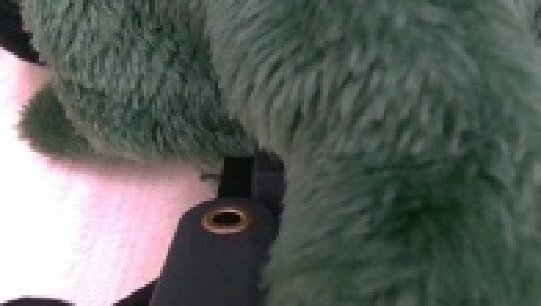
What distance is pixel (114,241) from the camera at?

About 0.147 metres.

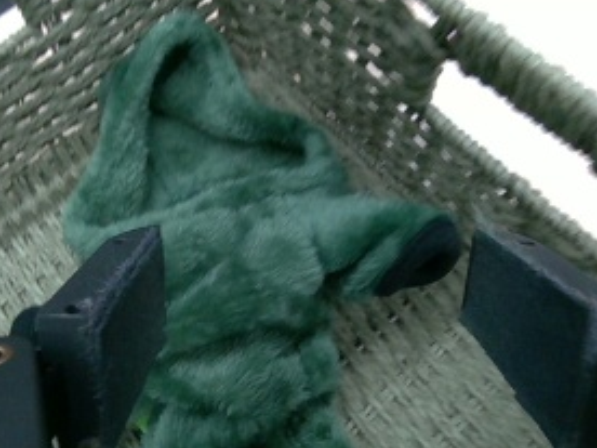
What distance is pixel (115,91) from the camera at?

About 0.202 metres.

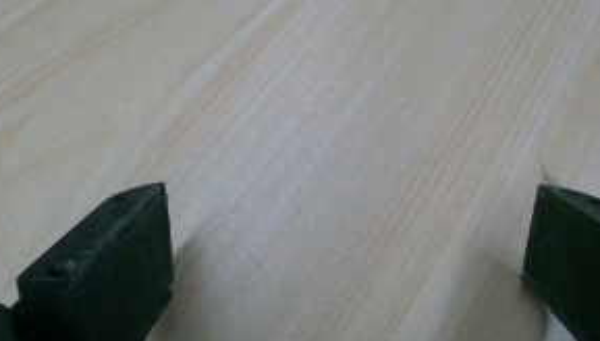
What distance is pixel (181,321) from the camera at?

About 0.097 metres.

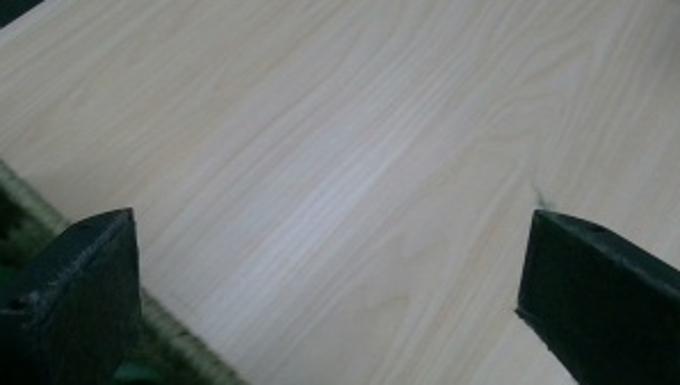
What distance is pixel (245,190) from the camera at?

About 0.298 metres.

